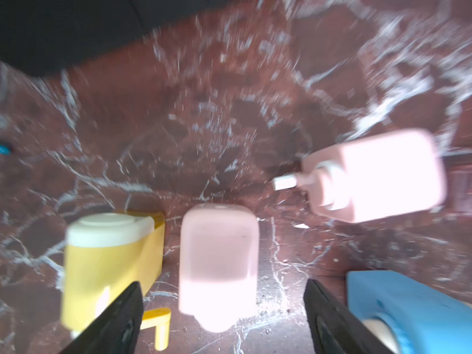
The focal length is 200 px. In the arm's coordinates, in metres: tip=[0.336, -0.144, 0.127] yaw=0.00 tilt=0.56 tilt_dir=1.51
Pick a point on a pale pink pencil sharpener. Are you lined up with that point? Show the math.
Pale pink pencil sharpener: pixel (219, 227)
Spot straight below the gripper: (222, 264)
Error right in the picture ≈ -0.001 m
Error up in the picture ≈ 0.021 m
Picture right, in the arm's axes = (cos(yaw), sin(yaw)) = (cos(0.00), sin(0.00)) = (1.000, 0.000)
Picture up, in the arm's axes = (-sin(yaw), cos(yaw)) = (0.000, 1.000)
Move = error right × picture right + error up × picture up = -0.001 × (1.000, 0.000) + 0.021 × (0.000, 1.000) = (-0.001, 0.021) m
Goal = tip + move = (0.336, -0.144) + (-0.001, 0.021) = (0.335, -0.123) m
Length of the move = √((-0.001)² + 0.021²) = 0.021 m
Lined up (within 0.02 m)? 0.021 ≥ 0.02, so no
